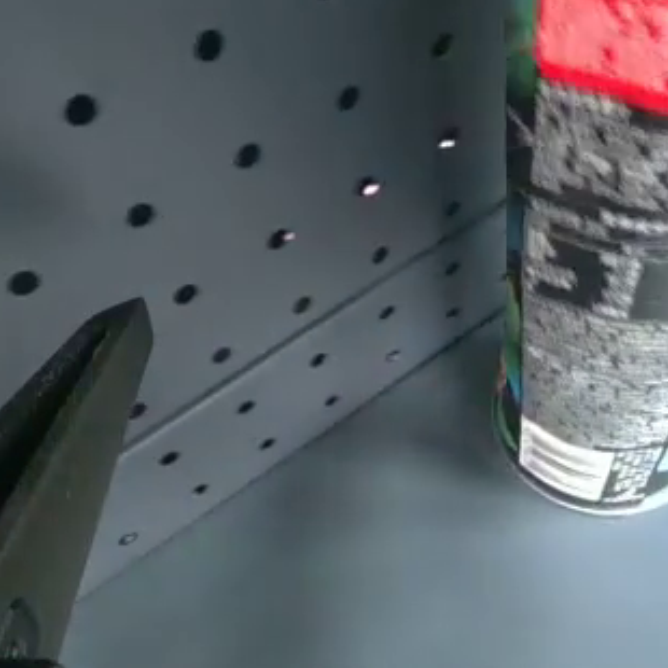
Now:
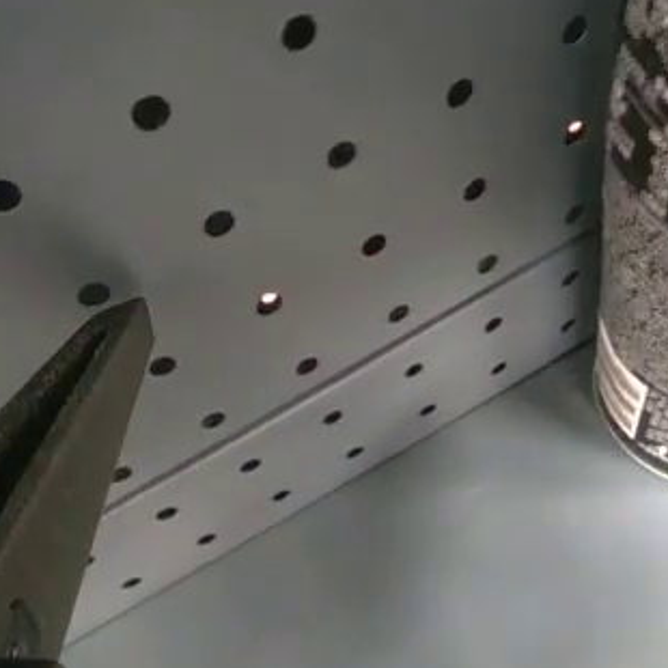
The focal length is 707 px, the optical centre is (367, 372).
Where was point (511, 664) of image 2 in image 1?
[426, 623]
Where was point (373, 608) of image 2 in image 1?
[295, 588]
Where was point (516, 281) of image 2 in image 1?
[405, 271]
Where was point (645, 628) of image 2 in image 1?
[541, 576]
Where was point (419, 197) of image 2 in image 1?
[317, 192]
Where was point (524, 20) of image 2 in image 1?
[400, 36]
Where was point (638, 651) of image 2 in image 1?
[537, 597]
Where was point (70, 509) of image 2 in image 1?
on the gripper
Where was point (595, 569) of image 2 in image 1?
[494, 530]
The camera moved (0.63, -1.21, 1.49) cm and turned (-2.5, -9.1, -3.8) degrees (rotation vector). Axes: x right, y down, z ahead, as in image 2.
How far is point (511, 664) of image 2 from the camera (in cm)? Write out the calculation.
Same point in image 1: (426, 623)
Lens distortion: small
With the camera's turn undone = (426, 623) rotated by (2.5, 9.1, 3.8) degrees = (524, 601)
Shift in y = 601 - 664 = -63 px
Pixels from centre = 601 - 372 = 229 px
Depth = (focal length * move down - pixels from centre * move ahead) / shift = (707 * (-1.21) - 229 * 1.49) / (-63) = (-855.47 - 341.21) / (-63) = -1196.68 / (-63) = 19.0 cm
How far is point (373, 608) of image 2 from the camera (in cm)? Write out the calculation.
Same point in image 1: (295, 588)
Lens distortion: small
With the camera's turn undone = (295, 588) rotated by (2.5, 9.1, 3.8) degrees = (395, 552)
Shift in y = 552 - 608 = -56 px
Pixels from centre = 552 - 372 = 180 px
Depth = (focal length * move down - pixels from centre * move ahead) / shift = (707 * (-1.21) - 180 * 1.49) / (-56) = (-855.47 - 268.2) / (-56) = -1123.67 / (-56) = 20.1 cm
